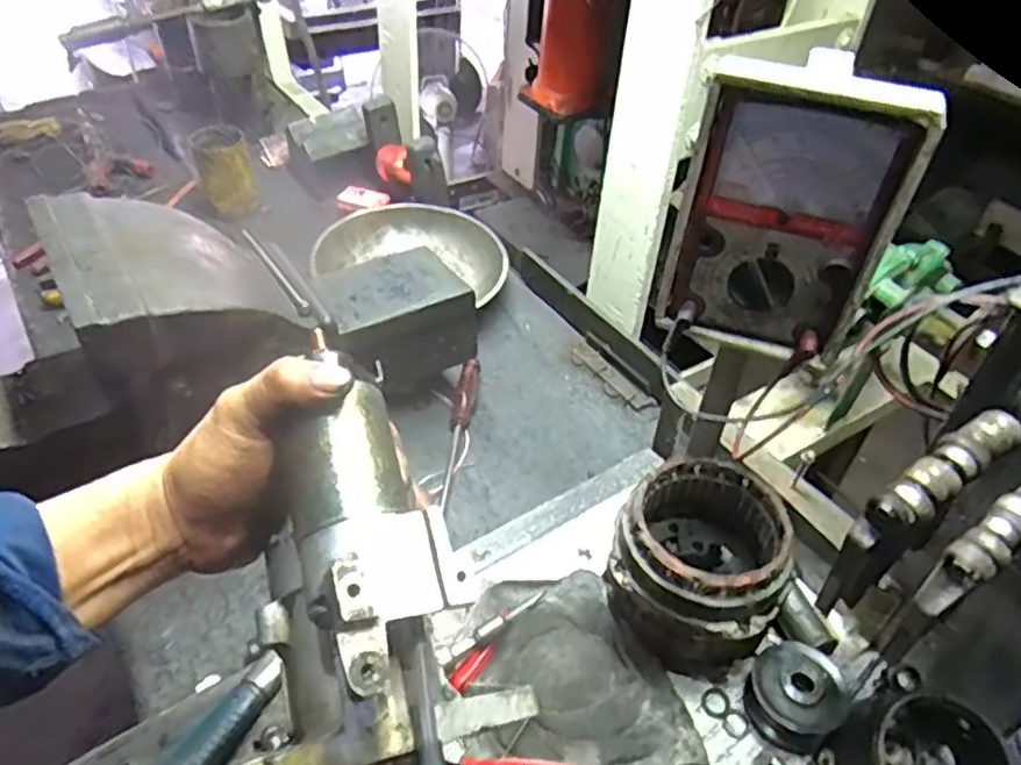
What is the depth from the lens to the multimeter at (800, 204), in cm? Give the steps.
Edge pixels: (845, 51), (767, 352)
Real size across the line of sight ≈ 19.0 cm
Apparent size = sqrt((845 - 767)^2 + (352 - 51)^2) = 311 px
Focal length ≈ 720 px
Distance = focal length * real size / apparent size = 720 * 19.0 / 311 = 44.0 cm
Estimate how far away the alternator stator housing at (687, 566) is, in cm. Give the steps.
Edge pixels: (699, 458), (699, 674)
Real size across the line of sight ≈ 17.0 cm
Apparent size = 674 - 458 = 216 px
Distance = focal length * real size / apparent size = 720 * 17.0 / 216 = 56.7 cm
